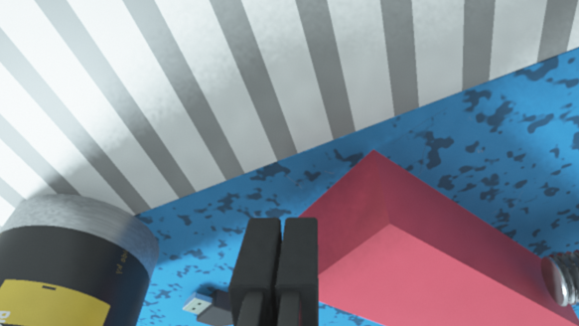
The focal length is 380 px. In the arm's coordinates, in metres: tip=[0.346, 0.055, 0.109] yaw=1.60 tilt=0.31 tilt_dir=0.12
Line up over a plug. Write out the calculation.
Plug: at (211, 308)
Where the gripper would land: (288, 166)
Gap right in the picture ~ -0.042 m
Gap up in the picture ~ -0.082 m
Picture right, in the arm's axes = (cos(yaw), sin(yaw)) = (cos(1.60), sin(1.60)) = (-0.029, 1.000)
Picture up, in the arm's axes = (-sin(yaw), cos(yaw)) = (-1.000, -0.029)
Move = gap right * picture right + gap up * picture up = -0.042 * (-0.029, 1.000) + (-0.082) * (-1.000, -0.029) = (0.083, -0.040) m
New position = tip + move = (0.346, 0.055) + (0.083, -0.040) = (0.429, 0.015) m
Distance to move = sqrt(0.083**2 + (-0.040)**2) = 0.092 m
Lined up before moving (within 0.02 m)? 0.092 >= 0.02, so no
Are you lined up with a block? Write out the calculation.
Block: at (430, 266)
Where the gripper would land: (288, 166)
Gap right in the picture ~ 0.046 m
Gap up in the picture ~ -0.015 m
Picture right, in the arm's axes = (cos(yaw), sin(yaw)) = (cos(1.60), sin(1.60)) = (-0.029, 1.000)
Picture up, in the arm's axes = (-sin(yaw), cos(yaw)) = (-1.000, -0.029)
Move = gap right * picture right + gap up * picture up = 0.046 * (-0.029, 1.000) + (-0.015) * (-1.000, -0.029) = (0.014, 0.046) m
New position = tip + move = (0.346, 0.055) + (0.014, 0.046) = (0.360, 0.101) m
Distance to move = sqrt(0.014**2 + 0.046**2) = 0.048 m
Lined up (within 0.02 m)? 0.048 >= 0.02, so no
